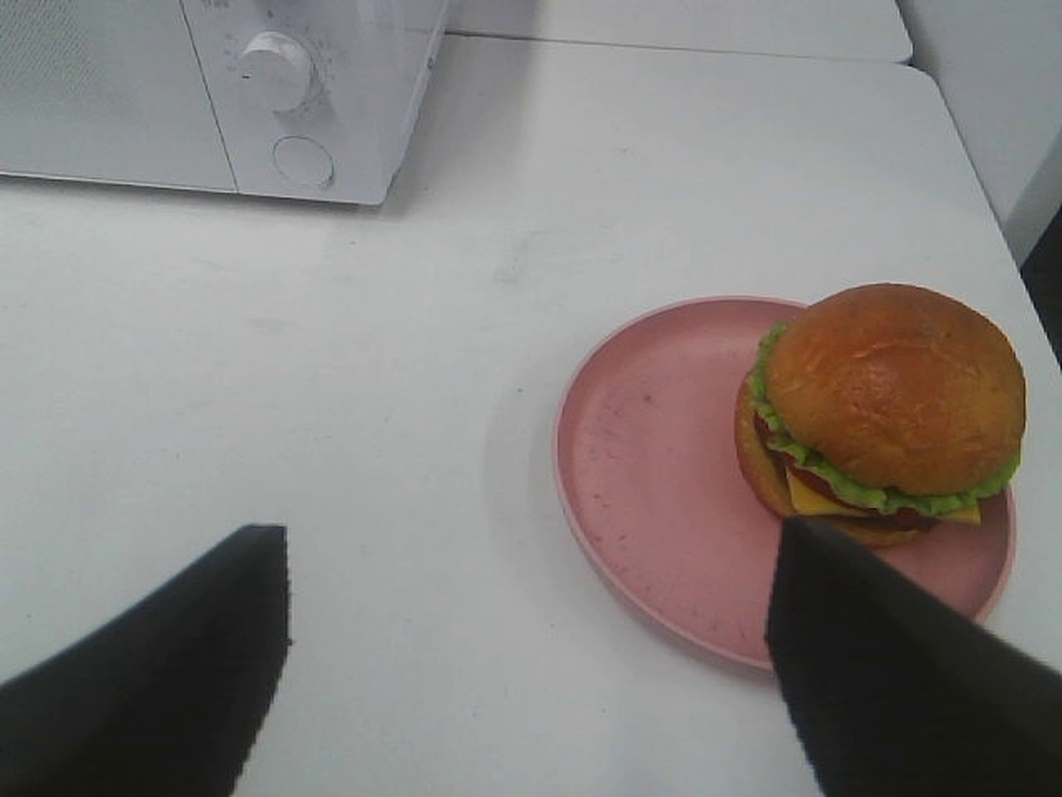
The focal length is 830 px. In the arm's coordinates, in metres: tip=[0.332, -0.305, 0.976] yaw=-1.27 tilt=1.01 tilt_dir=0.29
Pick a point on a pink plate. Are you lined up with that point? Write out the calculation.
Pink plate: at (654, 482)
Where the gripper would land if lowered straight down: below the image
Offset right in the image ≈ 0.074 m
Offset up in the image ≈ 0.153 m
Image right, in the arm's axes = (cos(yaw), sin(yaw)) = (cos(-1.27), sin(-1.27)) = (0.296, -0.955)
Image up, in the arm's axes = (-sin(yaw), cos(yaw)) = (0.955, 0.296)
Move = offset right · image right + offset up · image up = 0.074 · (0.296, -0.955) + 0.153 · (0.955, 0.296) = (0.168, -0.025) m
New position = tip + move = (0.332, -0.305) + (0.168, -0.025) = (0.500, -0.330) m
Length of the move = √(0.168² + (-0.025)²) = 0.170 m
Lined up (within 0.02 m)? 0.170 ≥ 0.02, so no
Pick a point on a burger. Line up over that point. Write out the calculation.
Burger: at (881, 415)
Where the gripper would land if lowered straight down: below the image
Offset right in the image ≈ 0.153 m
Offset up in the image ≈ 0.142 m
Image right, in the arm's axes = (cos(yaw), sin(yaw)) = (cos(-1.27), sin(-1.27)) = (0.296, -0.955)
Image up, in the arm's axes = (-sin(yaw), cos(yaw)) = (0.955, 0.296)
Move = offset right · image right + offset up · image up = 0.153 · (0.296, -0.955) + 0.142 · (0.955, 0.296) = (0.181, -0.104) m
New position = tip + move = (0.332, -0.305) + (0.181, -0.104) = (0.513, -0.409) m
Length of the move = √(0.181² + (-0.104)²) = 0.209 m
Lined up before moving (within 0.02 m)? 0.209 ≥ 0.02, so no
